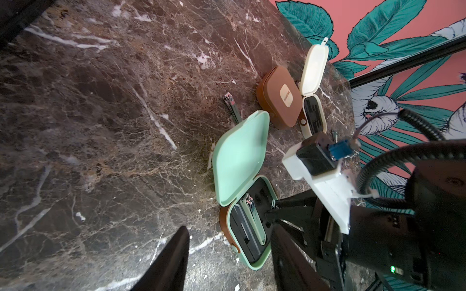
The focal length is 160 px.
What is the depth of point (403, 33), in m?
0.53
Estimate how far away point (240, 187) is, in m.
0.24
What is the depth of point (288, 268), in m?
0.07
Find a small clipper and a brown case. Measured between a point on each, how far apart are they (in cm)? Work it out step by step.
Small clipper: pixel (246, 202), depth ≈ 25.0 cm
Brown case: pixel (277, 92), depth ≈ 32.7 cm
Difference in the image plane ≈ 19.3 cm
Depth difference = 32.7 − 25.0 = 7.7 cm
Total distance = √(difference in the image plane² + depth difference²) = √(19.3² + 7.7²) = 20.8 cm
